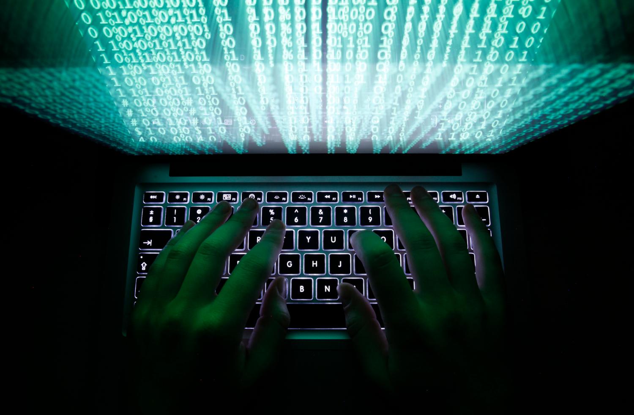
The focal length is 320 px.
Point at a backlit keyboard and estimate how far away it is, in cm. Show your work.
Position in the image: (304, 236)
Endpoints: (132, 236), (492, 233)
Size in pixels = sqrt((492 - 132)^2 + (236 - 233)^2) = 360 px
Real size ≈ 27.7 cm
Depth = focal length * real size / size in pixels = 320 * 27.7 / 360 = 24.6 cm
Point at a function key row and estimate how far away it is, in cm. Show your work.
Position in the image: (303, 195)
Endpoints: (143, 198), (488, 195)
Size in pixels = sqrt((488 - 143)^2 + (198 - 195)^2) = 345 px
Real size ≈ 27.0 cm
Depth = focal length * real size / size in pixels = 320 * 27.0 / 345 = 25.0 cm
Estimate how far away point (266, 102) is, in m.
0.210
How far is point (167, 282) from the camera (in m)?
0.210
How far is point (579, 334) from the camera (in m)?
0.240
